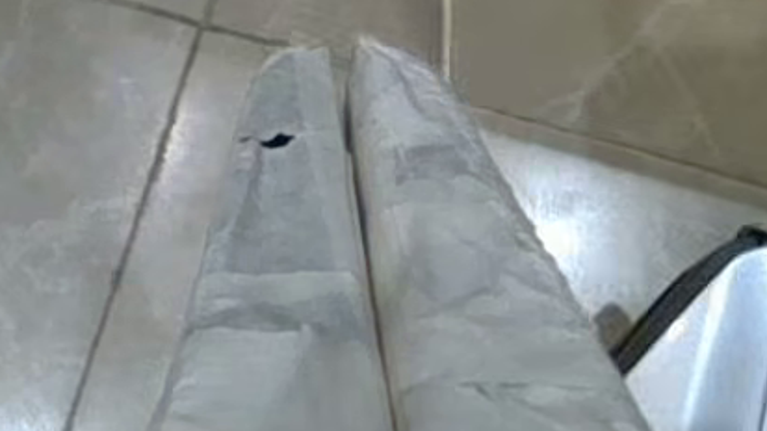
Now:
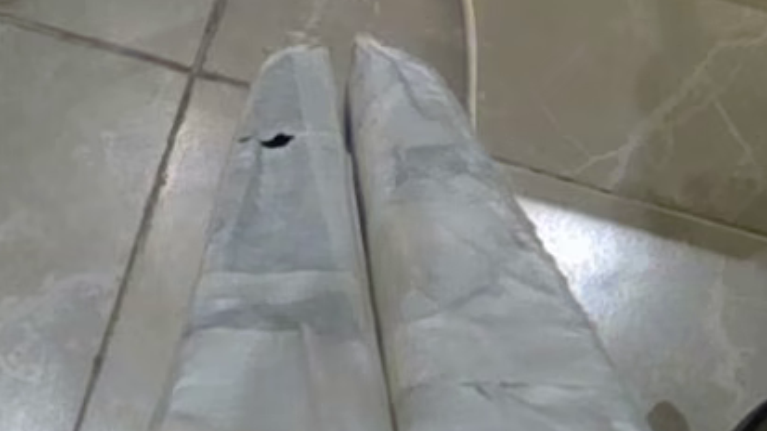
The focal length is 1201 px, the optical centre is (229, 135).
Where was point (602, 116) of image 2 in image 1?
[562, 64]
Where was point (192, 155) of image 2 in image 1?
[200, 98]
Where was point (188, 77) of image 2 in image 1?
[196, 29]
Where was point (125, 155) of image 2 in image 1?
[142, 97]
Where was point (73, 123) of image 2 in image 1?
[96, 70]
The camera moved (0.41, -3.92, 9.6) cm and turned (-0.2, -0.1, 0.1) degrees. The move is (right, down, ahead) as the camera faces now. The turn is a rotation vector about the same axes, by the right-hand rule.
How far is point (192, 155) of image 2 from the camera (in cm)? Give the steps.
In image 1: (200, 98)
Lens distortion: small
With the camera's turn undone = (200, 98) rotated by (0.2, 0.1, -0.1) degrees = (202, 94)
Shift in y = 94 - 155 = -61 px
Pixels from centre = 94 - 135 = -41 px
Depth = (focal length · move down - pixels from centre · move ahead) / shift = (1201 · (-3.92) - (-41) · 9.6) / (-61) = (-4707.92 - (-393.6)) / (-61) = -4314.32 / (-61) = 70.7 cm
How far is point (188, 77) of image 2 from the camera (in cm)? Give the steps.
In image 1: (196, 29)
Lens distortion: small
With the camera's turn undone = (196, 29) rotated by (0.2, 0.1, -0.1) degrees = (198, 25)
Shift in y = 25 - 77 = -52 px
Pixels from centre = 25 - 135 = -110 px
Depth = (focal length · move down - pixels from centre · move ahead) / shift = (1201 · (-3.92) - (-110) · 9.6) / (-52) = (-4707.92 - (-1056)) / (-52) = -3651.92 / (-52) = 70.2 cm
